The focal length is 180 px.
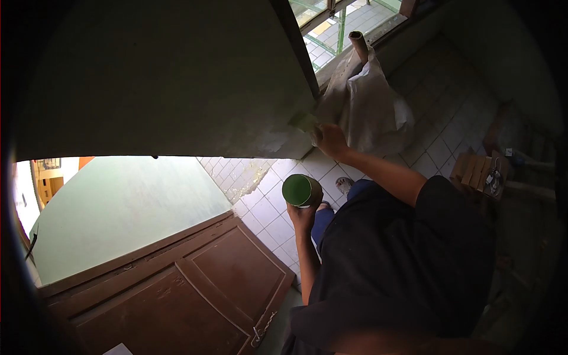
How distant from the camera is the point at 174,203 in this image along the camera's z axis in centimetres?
123.8

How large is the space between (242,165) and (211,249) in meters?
0.921

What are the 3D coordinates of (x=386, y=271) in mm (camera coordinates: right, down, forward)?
(131, 129, 203)

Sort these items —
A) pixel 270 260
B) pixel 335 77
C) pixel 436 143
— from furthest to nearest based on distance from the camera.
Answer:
pixel 270 260 → pixel 436 143 → pixel 335 77

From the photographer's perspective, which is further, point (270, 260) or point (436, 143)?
point (270, 260)

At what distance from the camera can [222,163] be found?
1.889m

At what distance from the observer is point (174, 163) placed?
155.4cm

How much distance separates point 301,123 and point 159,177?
4.549ft

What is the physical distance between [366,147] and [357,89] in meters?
0.410

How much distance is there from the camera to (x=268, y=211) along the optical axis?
156.3cm

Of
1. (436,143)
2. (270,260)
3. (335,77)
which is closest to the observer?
(335,77)

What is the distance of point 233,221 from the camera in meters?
1.563

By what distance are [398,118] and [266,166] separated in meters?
1.223

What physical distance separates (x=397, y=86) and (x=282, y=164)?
1187 mm

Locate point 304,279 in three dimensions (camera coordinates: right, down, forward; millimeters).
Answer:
(38, 283, 454)

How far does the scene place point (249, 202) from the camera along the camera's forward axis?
162.2cm

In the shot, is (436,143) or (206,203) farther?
(206,203)

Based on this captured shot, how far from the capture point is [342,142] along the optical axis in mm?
480

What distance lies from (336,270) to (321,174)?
111.4cm

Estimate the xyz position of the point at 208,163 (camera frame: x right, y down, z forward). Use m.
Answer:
(-0.948, -0.165, 1.935)

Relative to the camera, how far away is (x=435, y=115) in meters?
1.076

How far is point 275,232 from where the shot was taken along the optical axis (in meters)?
1.584
